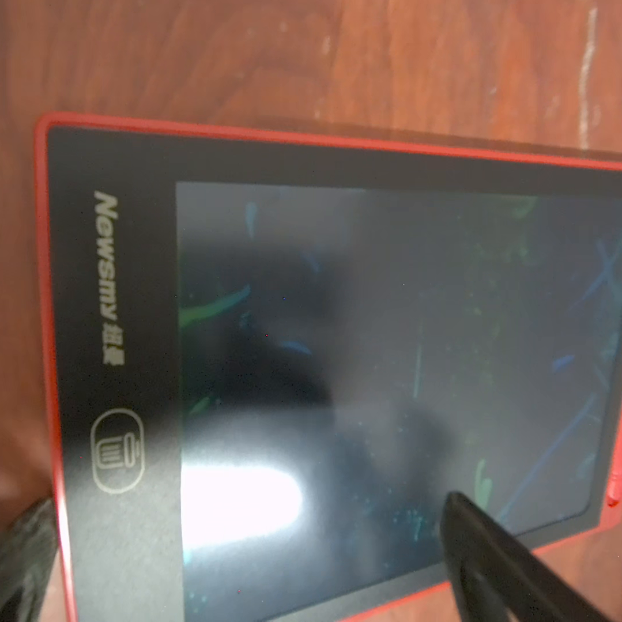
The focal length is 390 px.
**How far must the fingertips go to be at the tablet at 347,327 (m)? Answer in JSON.**
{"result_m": 0.048}

